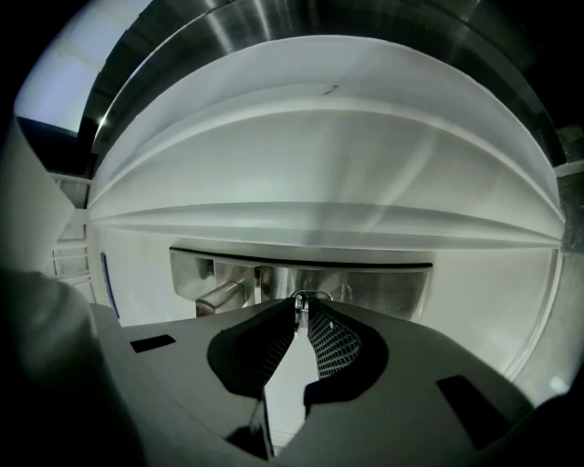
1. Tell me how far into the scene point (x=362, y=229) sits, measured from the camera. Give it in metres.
0.093 m
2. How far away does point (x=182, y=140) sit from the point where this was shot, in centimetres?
10.0 cm
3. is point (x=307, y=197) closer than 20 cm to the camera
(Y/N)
Y
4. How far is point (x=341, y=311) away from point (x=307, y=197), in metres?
0.079 m
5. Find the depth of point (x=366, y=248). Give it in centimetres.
9.6 cm
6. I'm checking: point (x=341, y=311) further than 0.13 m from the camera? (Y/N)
N
